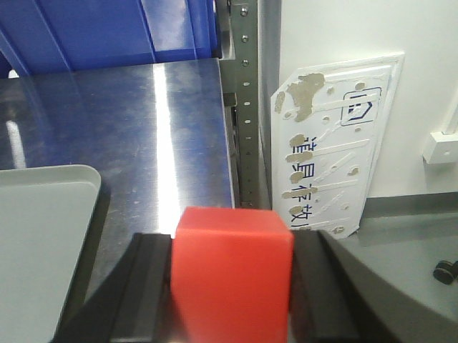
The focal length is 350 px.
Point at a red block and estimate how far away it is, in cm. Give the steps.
Position in the image: (232, 254)
Opposite edges: (172, 274), (290, 278)
Apparent size = √((290 − 172)² + (278 − 274)²) = 118 px
Real size ≈ 3.1 cm
Distance = focal length × real size ÷ apparent size = 350 × 3.1 ÷ 118 = 9.2 cm
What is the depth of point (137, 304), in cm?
7.7
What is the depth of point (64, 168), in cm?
35.4
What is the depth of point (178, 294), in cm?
9.2
